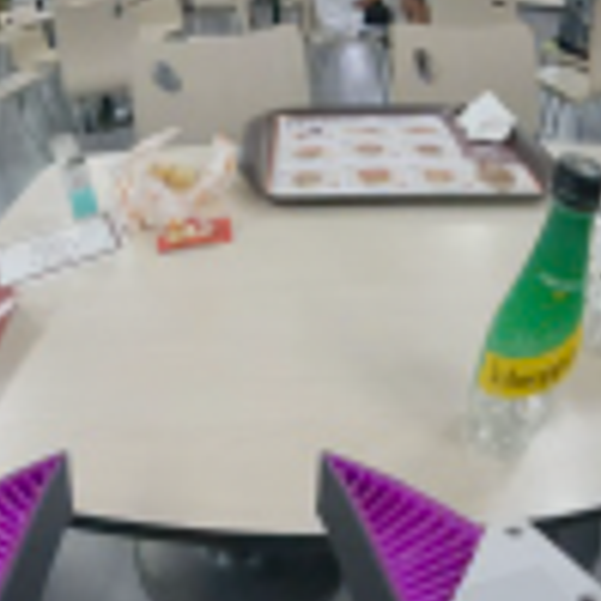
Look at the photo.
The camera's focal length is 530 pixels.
front-most of the round white table at (245, 367), the orange-and-white packet at (160, 197) = The round white table.
range the orange-and-white packet at (160, 197) to the green-and-yellow bottle at (549, 288) = 41.9 centimeters.
the round white table at (245, 367)–the spot at pixel (500, 409) distance = 19.9 centimeters.
the green-and-yellow bottle at (549, 288) distance to camera = 26.6 centimeters.
the spot at pixel (160, 512) depth estimate = 31.7 centimeters.
